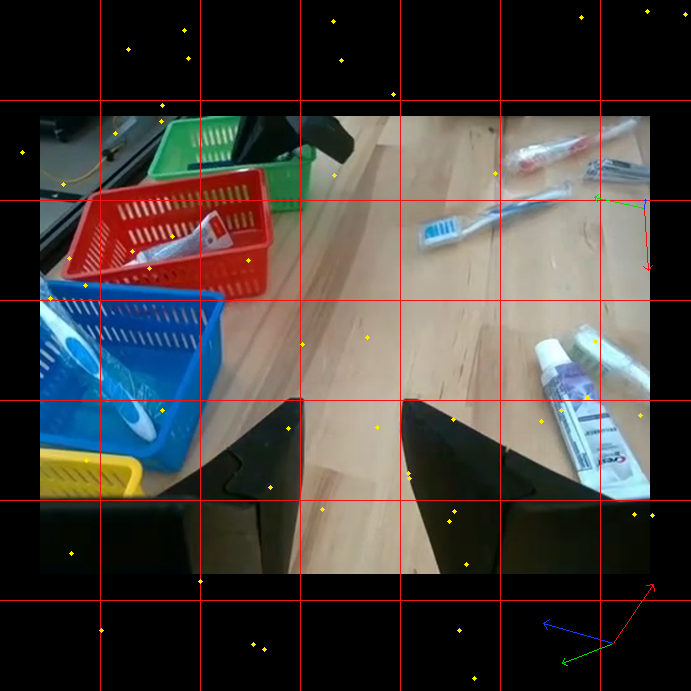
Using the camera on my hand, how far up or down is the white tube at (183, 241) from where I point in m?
Target offset 0.022 m up.

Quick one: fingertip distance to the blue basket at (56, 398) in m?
0.270 m.

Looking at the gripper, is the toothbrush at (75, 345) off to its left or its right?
Left, no doubt.

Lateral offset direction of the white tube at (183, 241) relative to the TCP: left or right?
Should be left.

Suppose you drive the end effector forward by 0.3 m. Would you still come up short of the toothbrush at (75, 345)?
No

